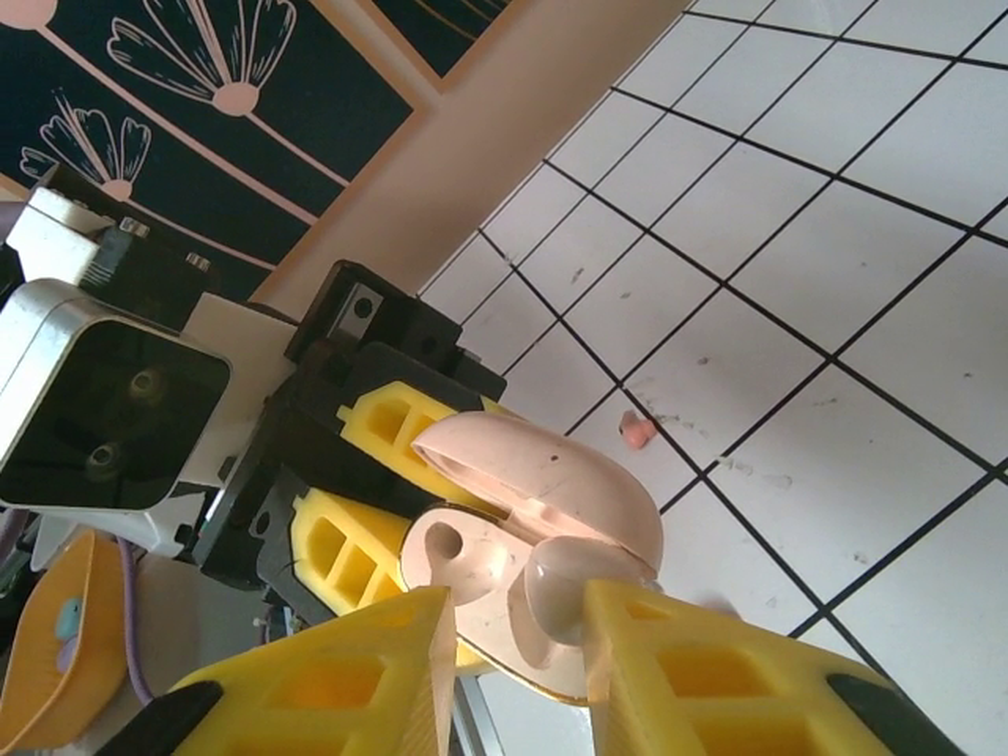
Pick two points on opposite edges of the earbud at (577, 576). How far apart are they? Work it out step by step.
Actual size ≈ 1.6 cm
Opposite edges: (533, 616), (613, 545)
Size in the image = √((613 − 533)² + (616 − 545)²) = 107 px
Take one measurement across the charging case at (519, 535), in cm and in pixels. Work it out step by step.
Actual size ≈ 4.1 cm
Opposite edges: (463, 639), (571, 441)
Size in the image = √((571 − 463)² + (639 − 441)²) = 226 px
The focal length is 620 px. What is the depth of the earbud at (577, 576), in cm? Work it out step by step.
Depth = focal length × actual size / size in the image = 620 × 1.6 / 107 = 9.3 cm
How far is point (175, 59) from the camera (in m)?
0.56
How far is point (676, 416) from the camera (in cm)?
40.6
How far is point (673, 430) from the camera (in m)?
0.40
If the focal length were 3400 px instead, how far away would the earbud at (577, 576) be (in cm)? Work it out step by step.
Depth = focal length × actual size / size in the image = 3400 × 1.6 / 107 = 50.8 cm
